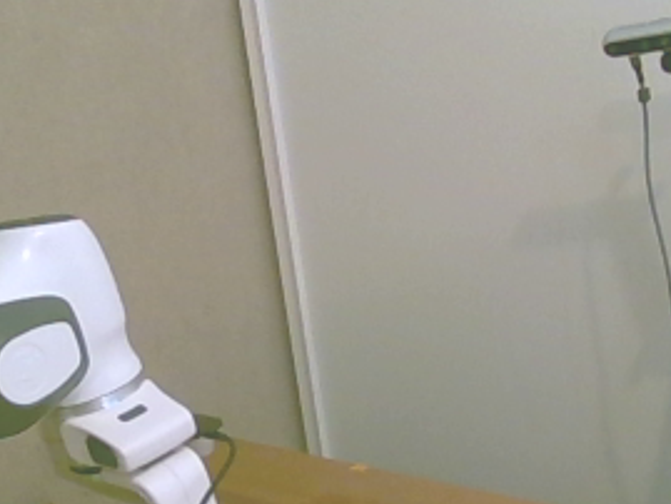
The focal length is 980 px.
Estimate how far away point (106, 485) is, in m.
0.75
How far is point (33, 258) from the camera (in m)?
0.66
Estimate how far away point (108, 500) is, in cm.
74.9
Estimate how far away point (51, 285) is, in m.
0.66
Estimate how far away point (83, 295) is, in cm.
68.3
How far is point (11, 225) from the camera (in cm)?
66.9
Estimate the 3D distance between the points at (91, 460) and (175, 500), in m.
0.07
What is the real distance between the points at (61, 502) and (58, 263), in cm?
24.5
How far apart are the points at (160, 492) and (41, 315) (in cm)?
14.6
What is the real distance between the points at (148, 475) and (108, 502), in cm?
8.9
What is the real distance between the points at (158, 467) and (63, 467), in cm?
14.6
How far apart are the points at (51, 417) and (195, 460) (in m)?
0.11
